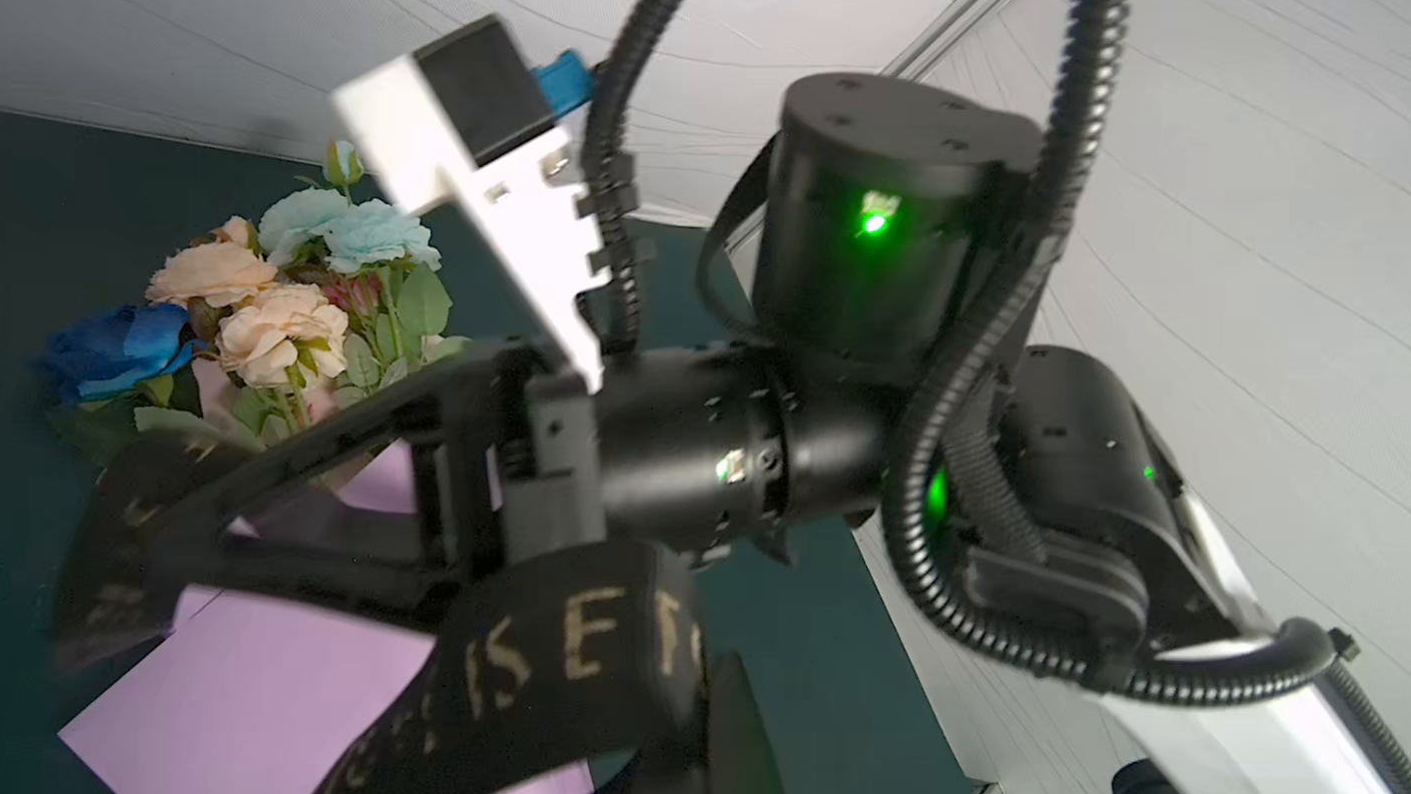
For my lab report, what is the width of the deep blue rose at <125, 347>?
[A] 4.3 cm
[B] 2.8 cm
A

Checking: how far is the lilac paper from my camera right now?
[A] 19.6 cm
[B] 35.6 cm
B

